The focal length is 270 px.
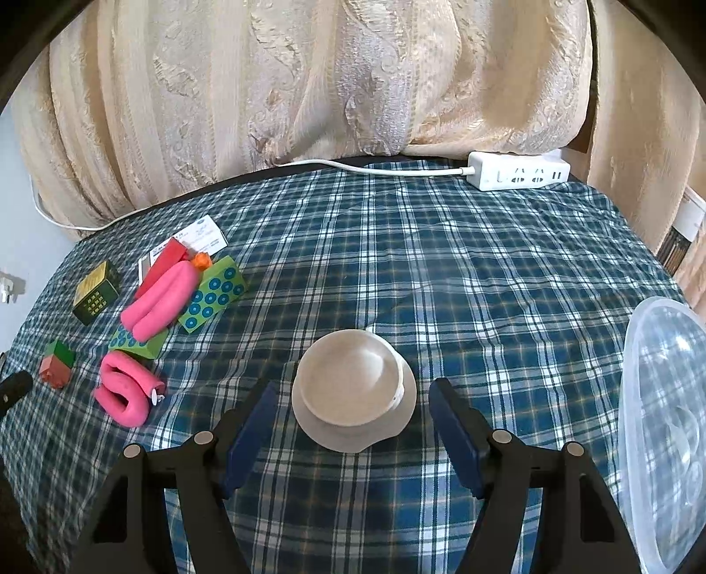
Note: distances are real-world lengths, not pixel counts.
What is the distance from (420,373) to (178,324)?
18.5 cm

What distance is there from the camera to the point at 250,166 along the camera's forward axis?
378 mm

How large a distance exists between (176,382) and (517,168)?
1.344 feet

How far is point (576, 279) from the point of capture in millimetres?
174

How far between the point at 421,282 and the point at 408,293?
15mm

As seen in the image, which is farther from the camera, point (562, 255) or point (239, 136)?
point (239, 136)

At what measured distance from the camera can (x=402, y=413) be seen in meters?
0.110

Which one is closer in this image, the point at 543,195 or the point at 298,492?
the point at 298,492

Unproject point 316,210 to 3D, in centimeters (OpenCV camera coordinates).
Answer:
(-4.1, -10.6, 27.5)

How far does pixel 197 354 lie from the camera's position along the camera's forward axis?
0.544 ft

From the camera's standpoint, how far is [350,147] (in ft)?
1.132

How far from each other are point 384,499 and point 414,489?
0.047ft

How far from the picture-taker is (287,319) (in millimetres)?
179

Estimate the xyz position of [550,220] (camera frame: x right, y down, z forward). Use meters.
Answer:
(0.215, -0.099, 0.233)

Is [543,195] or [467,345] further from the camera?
[543,195]

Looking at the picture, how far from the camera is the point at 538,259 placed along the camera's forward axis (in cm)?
19.3

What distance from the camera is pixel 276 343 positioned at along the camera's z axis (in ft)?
0.545
